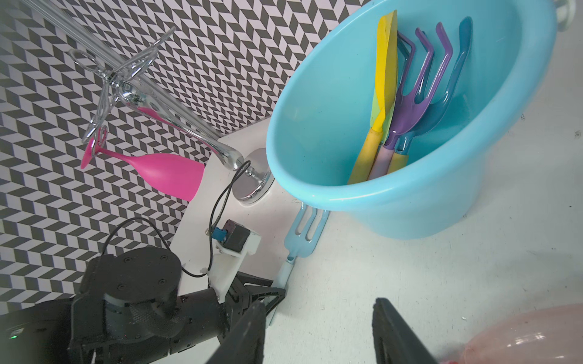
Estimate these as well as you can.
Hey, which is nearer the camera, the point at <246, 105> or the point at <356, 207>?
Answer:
The point at <356, 207>.
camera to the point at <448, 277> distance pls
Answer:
Approximately 22.7 centimeters.
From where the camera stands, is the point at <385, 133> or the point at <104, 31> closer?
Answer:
The point at <385, 133>.
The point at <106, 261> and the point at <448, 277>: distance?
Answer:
Approximately 34.5 centimeters.
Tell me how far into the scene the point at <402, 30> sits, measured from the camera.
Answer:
Approximately 22.0 centimeters.
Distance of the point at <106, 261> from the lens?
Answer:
Approximately 18.4 centimeters.
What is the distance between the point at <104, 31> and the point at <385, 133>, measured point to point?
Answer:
Approximately 77.8 centimeters.
